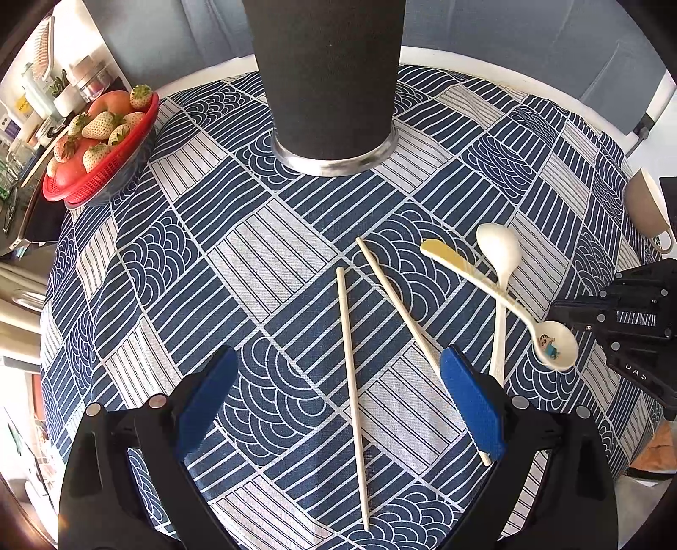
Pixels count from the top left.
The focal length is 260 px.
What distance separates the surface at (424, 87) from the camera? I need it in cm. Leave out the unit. 25.0
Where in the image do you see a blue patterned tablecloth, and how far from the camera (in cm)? (254, 254), 18.3 cm
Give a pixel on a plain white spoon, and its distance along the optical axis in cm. (499, 250), 16.4 cm
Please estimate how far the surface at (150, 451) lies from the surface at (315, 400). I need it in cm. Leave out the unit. 11.7
